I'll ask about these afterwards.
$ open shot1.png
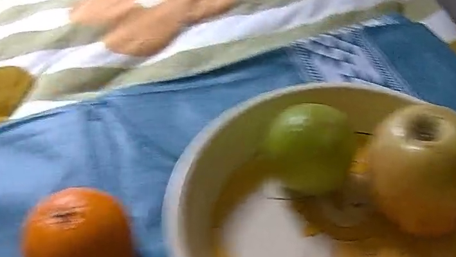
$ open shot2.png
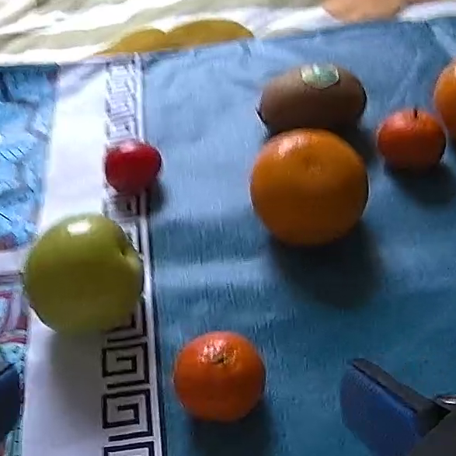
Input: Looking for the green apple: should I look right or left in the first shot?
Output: Right.
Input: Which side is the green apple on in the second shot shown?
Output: Left.
